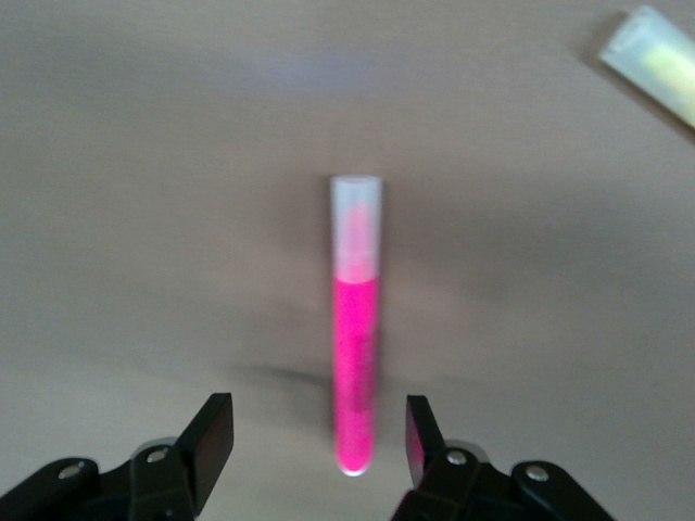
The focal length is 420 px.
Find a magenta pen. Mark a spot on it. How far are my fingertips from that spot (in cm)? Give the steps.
Where the fingertips would meet: at (322, 415), depth ≈ 16.4 cm
Magenta pen: at (355, 194), depth ≈ 14.1 cm
Ahead = object depth − fingertip depth = 14.1 − 16.4 = -2.3 cm
Right of the fingertips ≈ 1.3 cm
Down from the fingertips ≈ -8.2 cm
Straight-line distance = √(ahead² + right² + down²) = √((-2.3)² + 1.3² + (-8.2)²) = 8.6 cm
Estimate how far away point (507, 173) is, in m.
0.139
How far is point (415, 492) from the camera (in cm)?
9.3
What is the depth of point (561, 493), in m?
0.097
